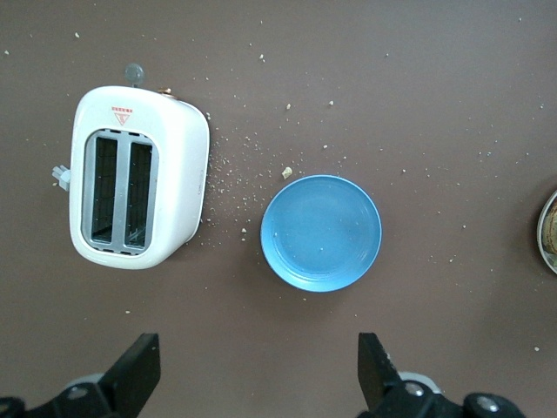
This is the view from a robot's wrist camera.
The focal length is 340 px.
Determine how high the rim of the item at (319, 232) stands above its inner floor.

roughly 19 mm

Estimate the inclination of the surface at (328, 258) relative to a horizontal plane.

roughly 3 deg

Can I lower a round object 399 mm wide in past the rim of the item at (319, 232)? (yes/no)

no

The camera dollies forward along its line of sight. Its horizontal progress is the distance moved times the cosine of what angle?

roughly 80 deg

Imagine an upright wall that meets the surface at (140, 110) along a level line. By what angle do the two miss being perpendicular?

roughly 4 deg

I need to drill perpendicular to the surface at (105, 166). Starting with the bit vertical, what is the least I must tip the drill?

roughly 71 deg

